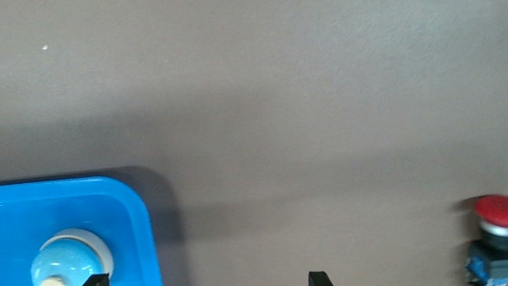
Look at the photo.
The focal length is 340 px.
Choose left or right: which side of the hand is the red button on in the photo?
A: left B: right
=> B
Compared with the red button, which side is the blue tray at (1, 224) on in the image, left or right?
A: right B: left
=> B
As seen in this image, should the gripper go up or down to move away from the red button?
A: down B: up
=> A
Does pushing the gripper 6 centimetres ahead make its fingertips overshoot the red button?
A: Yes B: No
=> B
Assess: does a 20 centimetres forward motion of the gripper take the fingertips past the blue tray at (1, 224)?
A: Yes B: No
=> A
